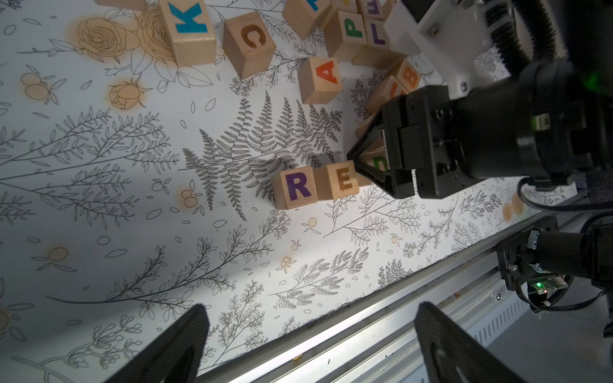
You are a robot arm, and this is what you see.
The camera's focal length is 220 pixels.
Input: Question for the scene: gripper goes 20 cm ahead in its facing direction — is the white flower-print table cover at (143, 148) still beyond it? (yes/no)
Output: No
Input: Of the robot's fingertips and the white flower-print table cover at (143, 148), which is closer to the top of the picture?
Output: The white flower-print table cover at (143, 148)
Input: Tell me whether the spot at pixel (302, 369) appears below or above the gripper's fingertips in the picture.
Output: Below
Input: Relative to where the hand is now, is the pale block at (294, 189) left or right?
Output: Left
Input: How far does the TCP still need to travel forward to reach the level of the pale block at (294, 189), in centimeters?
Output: Roughly 9.3 cm
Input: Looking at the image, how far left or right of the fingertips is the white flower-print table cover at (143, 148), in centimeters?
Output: 12.2 cm to the left
